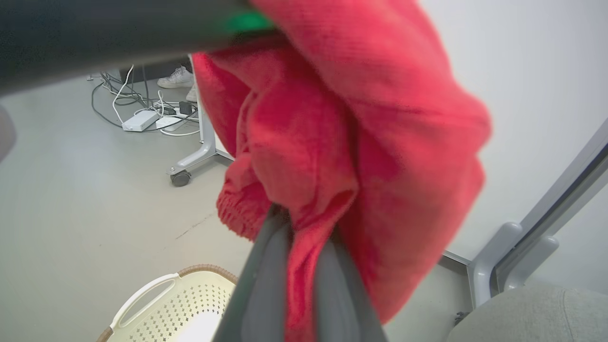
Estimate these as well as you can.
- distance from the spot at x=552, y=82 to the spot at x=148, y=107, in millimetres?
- My estimate is 1568 mm.
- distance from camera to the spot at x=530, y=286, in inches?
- Approximately 12.8 in.
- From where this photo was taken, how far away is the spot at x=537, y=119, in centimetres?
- It's about 42.9 cm away.
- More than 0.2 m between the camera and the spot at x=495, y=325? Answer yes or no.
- Yes
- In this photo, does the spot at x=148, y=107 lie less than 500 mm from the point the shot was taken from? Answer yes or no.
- No
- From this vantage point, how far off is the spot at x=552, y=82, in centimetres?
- 39.5 cm.
